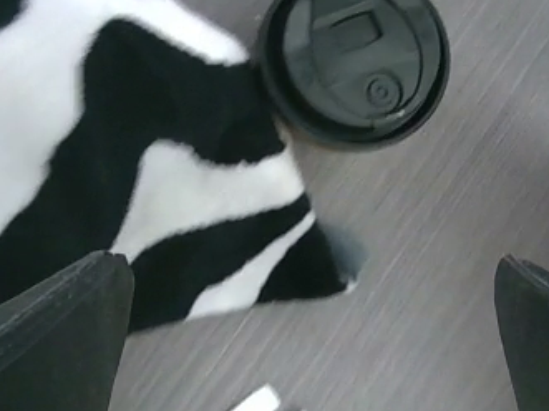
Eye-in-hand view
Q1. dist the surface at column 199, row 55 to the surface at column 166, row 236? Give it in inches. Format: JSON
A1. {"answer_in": 3.2}

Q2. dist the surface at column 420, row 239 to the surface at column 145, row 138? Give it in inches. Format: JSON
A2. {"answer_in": 7.5}

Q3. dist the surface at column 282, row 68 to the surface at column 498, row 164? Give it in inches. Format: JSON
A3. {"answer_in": 7.0}

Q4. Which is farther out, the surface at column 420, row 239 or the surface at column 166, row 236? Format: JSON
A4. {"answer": "surface at column 420, row 239"}

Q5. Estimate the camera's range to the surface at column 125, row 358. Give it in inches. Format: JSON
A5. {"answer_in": 14.6}

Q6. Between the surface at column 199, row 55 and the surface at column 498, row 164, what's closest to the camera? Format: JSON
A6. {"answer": "surface at column 199, row 55"}

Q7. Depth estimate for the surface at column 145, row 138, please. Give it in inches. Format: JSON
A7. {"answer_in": 10.6}

